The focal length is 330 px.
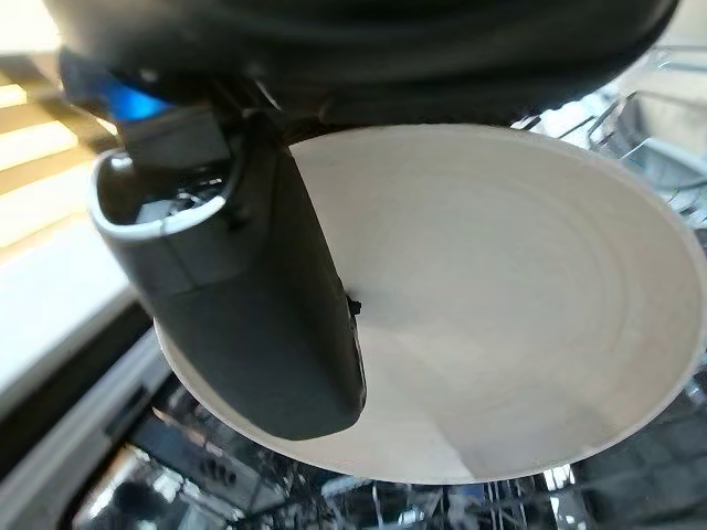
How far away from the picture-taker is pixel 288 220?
57 millimetres

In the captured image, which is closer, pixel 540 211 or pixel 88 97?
pixel 88 97

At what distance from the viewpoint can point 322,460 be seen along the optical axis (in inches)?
6.86

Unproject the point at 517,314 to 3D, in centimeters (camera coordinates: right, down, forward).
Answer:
(6.7, 1.5, 13.5)

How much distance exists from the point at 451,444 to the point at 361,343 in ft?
0.268

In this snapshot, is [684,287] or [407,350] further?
[407,350]

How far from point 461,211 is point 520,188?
0.019 m

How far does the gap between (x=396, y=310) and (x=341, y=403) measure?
6.0 cm

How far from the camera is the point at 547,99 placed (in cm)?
5.8

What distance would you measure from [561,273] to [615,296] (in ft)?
0.062

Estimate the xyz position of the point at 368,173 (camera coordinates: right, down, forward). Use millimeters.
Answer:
(4, -28, 89)

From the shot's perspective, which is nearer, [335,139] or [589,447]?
[335,139]

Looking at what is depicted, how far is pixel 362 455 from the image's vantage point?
17.6 centimetres

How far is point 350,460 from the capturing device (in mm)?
176

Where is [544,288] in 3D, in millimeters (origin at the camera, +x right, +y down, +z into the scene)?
(72, 4, 125)

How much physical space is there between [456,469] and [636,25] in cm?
19.2

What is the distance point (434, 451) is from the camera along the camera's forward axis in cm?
17.9

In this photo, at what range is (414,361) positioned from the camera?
158 mm

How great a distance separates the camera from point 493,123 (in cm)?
6.6

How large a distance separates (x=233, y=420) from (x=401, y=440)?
8.7 centimetres

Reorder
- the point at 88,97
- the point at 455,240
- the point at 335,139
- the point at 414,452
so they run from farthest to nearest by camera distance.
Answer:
the point at 414,452 → the point at 455,240 → the point at 335,139 → the point at 88,97

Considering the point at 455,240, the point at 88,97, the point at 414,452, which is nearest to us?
the point at 88,97

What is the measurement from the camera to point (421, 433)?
0.584 feet
